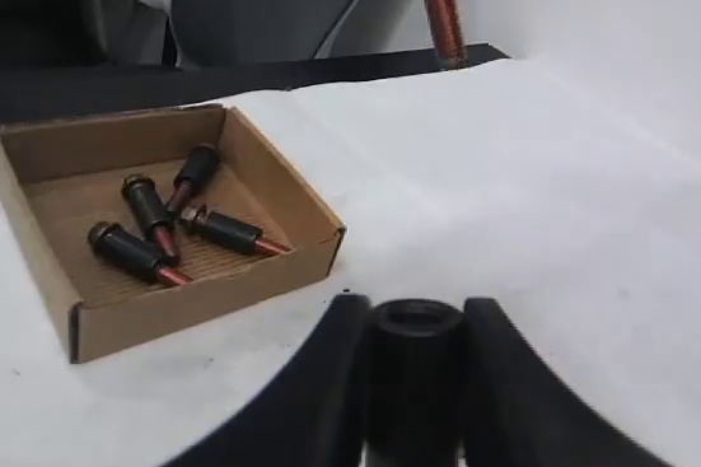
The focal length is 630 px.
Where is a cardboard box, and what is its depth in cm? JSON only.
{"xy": [64, 168], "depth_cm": 40.9}
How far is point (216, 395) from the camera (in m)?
0.313
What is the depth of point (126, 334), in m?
0.314
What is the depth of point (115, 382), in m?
0.304
